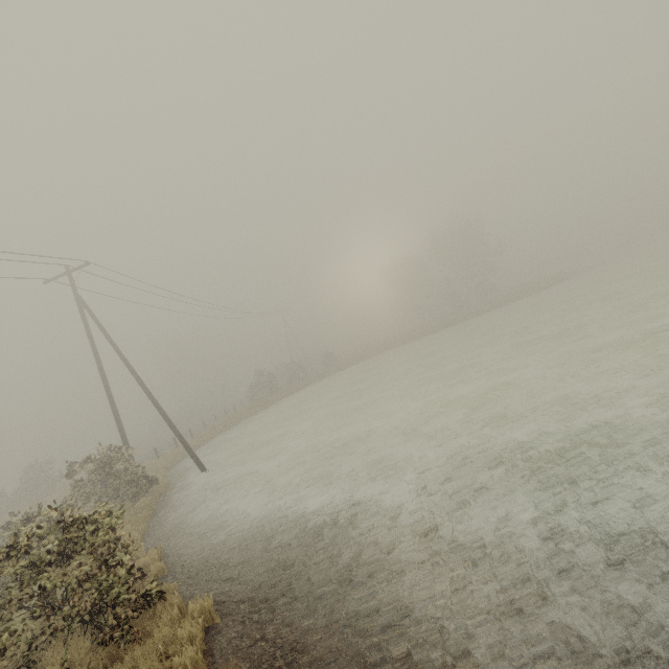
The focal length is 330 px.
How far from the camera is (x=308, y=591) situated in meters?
5.31

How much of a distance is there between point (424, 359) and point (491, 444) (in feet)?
58.4

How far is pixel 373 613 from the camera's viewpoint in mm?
4430

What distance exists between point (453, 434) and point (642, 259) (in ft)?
112

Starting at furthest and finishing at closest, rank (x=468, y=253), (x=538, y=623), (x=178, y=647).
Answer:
(x=468, y=253), (x=178, y=647), (x=538, y=623)

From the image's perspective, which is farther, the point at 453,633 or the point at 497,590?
the point at 497,590

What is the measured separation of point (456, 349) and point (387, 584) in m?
21.0

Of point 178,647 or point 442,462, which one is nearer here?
point 178,647

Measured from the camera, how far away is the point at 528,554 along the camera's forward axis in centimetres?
445

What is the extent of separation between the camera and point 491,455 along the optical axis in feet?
24.5

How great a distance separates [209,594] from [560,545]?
6.01 m

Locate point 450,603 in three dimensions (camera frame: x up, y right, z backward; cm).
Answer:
(-334, 143, -414)

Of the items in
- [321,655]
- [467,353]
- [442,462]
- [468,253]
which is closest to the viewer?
[321,655]

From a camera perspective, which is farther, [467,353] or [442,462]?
[467,353]

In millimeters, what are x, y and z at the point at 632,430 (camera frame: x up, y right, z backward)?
(-1833, 5719, -6410)

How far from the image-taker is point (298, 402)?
95.7 feet

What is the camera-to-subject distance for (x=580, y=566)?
4.01 meters

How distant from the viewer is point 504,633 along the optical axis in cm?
355

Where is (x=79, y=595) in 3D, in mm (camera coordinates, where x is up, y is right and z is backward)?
(-4145, -4045, -5316)

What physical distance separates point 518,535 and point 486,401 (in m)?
6.90

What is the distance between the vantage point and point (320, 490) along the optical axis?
9078 millimetres
